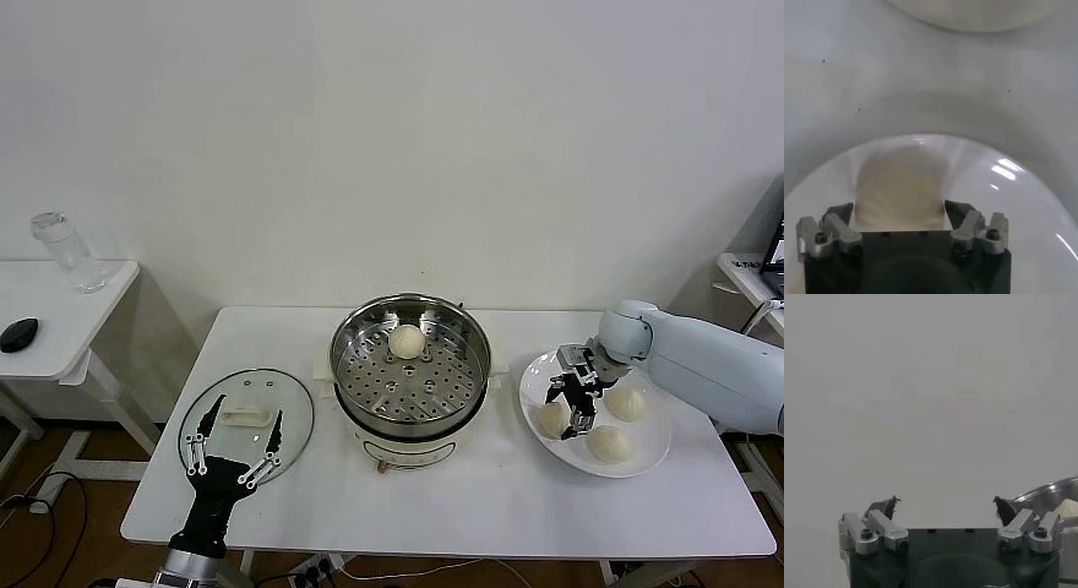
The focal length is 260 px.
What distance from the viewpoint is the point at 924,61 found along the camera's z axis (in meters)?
0.27

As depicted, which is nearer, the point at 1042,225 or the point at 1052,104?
the point at 1042,225

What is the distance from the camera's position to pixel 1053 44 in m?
0.30

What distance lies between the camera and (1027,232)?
26.5 cm

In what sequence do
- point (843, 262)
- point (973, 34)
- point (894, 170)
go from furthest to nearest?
point (973, 34) > point (894, 170) > point (843, 262)

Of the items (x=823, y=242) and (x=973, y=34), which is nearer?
(x=823, y=242)

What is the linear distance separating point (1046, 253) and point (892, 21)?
273 mm

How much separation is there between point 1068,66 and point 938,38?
142 mm

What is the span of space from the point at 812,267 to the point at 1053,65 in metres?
0.29

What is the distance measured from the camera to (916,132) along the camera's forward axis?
26.4cm

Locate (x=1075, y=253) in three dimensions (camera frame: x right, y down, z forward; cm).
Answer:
(13.2, 9.9, 26.1)

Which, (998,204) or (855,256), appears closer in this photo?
(855,256)

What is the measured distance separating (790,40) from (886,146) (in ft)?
0.47

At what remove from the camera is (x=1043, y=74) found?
0.30 m

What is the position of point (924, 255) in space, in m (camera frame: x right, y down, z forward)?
(-0.003, 0.057, 0.137)

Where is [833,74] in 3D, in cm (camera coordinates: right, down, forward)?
(-9.7, -7.3, 25.1)

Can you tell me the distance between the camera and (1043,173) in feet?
0.94

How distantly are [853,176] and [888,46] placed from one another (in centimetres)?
13.6

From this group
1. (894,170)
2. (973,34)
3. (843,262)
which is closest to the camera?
(843,262)

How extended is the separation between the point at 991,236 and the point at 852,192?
0.417ft

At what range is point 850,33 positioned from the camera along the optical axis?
0.26 metres

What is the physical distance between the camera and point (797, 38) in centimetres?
24.7

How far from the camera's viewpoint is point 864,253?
0.14 m
